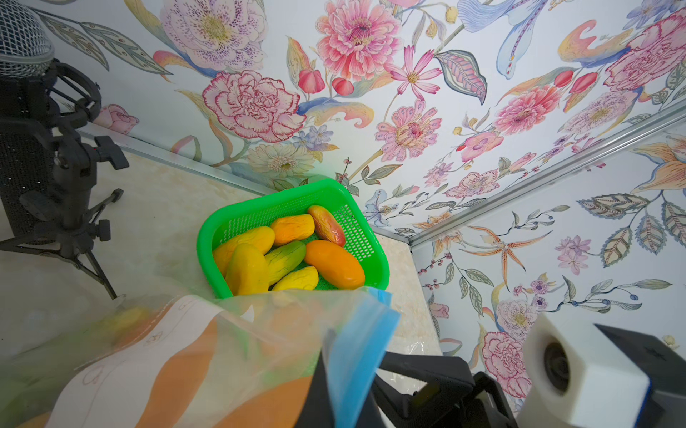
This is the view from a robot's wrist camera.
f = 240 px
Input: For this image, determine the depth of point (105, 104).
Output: Approximately 359 millimetres.
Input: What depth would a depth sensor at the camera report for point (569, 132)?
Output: It's about 599 millimetres away.
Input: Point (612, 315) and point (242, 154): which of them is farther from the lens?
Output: Point (612, 315) is the farther one.
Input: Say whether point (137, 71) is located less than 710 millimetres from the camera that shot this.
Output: yes
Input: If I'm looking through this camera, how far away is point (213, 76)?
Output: Roughly 350 millimetres.
